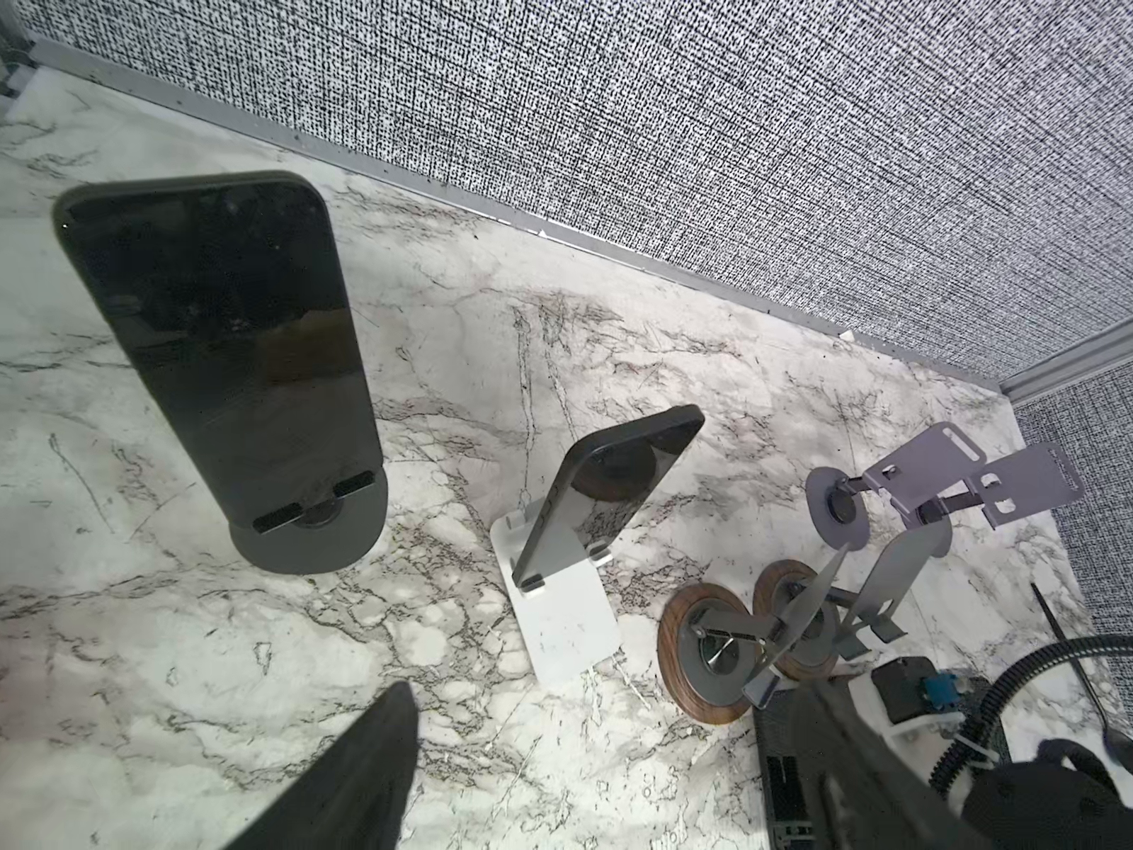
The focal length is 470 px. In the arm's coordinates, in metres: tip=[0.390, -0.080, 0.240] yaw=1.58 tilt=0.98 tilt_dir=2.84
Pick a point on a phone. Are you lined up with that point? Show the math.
Phone: at (204, 261)
Spot straight below the gripper: (437, 693)
Gap right in the picture ≈ -0.113 m
Gap up in the picture ≈ 0.123 m
Picture right, in the arm's axes = (cos(yaw), sin(yaw)) = (cos(1.58), sin(1.58)) = (-0.009, 1.000)
Picture up, in the arm's axes = (-sin(yaw), cos(yaw)) = (-1.000, -0.009)
Move = gap right × picture right + gap up × picture up = -0.113 × (-0.009, 1.000) + 0.123 × (-1.000, -0.009) = (-0.122, -0.114) m
Goal = tip + move = (0.390, -0.080) + (-0.122, -0.114) = (0.268, -0.194) m
Distance to move = √((-0.122)² + (-0.114)²) = 0.167 m
Lined up (within 0.02 m)? 0.167 ≥ 0.02, so no
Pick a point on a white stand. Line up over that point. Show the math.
White stand: at (572, 635)
Spot straight below the gripper: (437, 693)
Gap right in the picture ≈ 0.082 m
Gap up in the picture ≈ 0.031 m
Picture right, in the arm's axes = (cos(yaw), sin(yaw)) = (cos(1.58), sin(1.58)) = (-0.009, 1.000)
Picture up, in the arm's axes = (-sin(yaw), cos(yaw)) = (-1.000, -0.009)
Move = gap right × picture right + gap up × picture up = 0.082 × (-0.009, 1.000) + 0.031 × (-1.000, -0.009) = (-0.032, 0.082) m
Goal = tip + move = (0.390, -0.080) + (-0.032, 0.082) = (0.358, 0.002) m
Distance to move = √((-0.032)² + 0.082²) = 0.088 m
Lined up already (within 0.02 m)? 0.088 ≥ 0.02, so no
